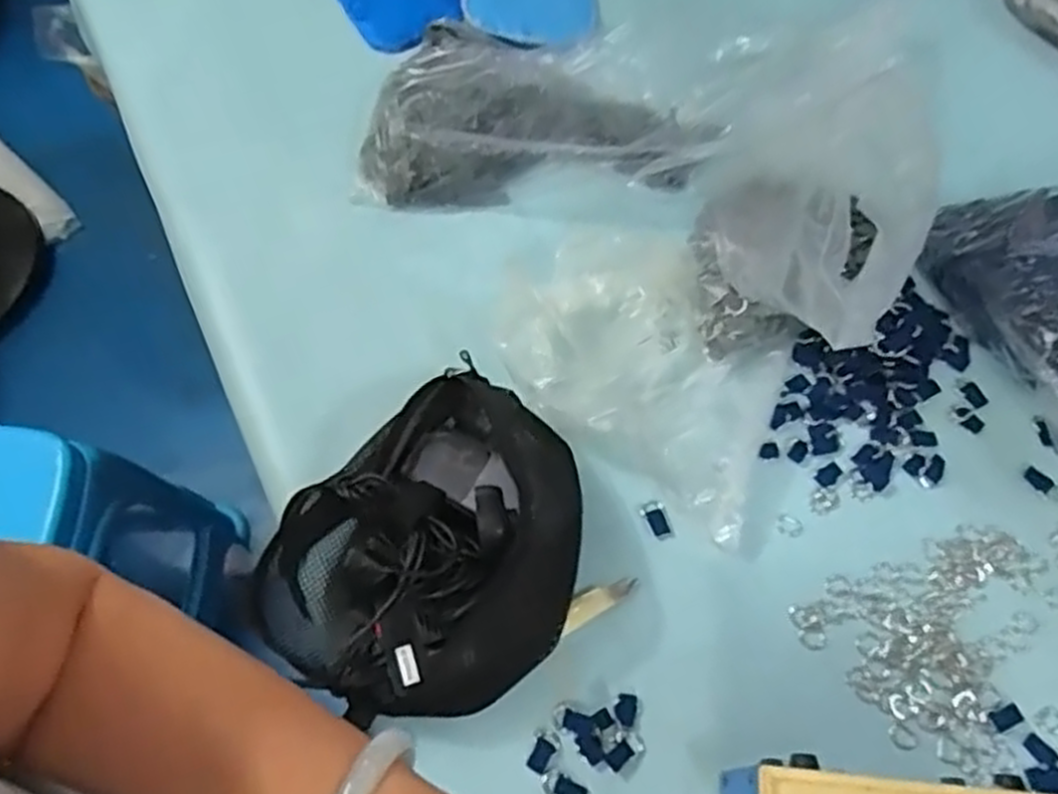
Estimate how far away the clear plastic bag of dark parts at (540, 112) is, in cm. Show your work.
Edge pixels: (381, 86), (683, 187)
Actual size ≈ 31.7 cm
Size in pixels = √((683 - 381)² + (187 - 86)²) = 318 px
Focal length ≈ 790 px
Depth = focal length · actual size / size in pixels = 790 · 31.7 / 318 = 78.8 cm
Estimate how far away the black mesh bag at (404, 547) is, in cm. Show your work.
Edge pixels: (302, 675), (569, 446)
Actual size ≈ 25.7 cm
Size in pixels = √((569 - 302)² + (675 - 446)²) = 352 px
Depth = focal length · actual size / size in pixels = 790 · 25.7 / 352 = 57.7 cm
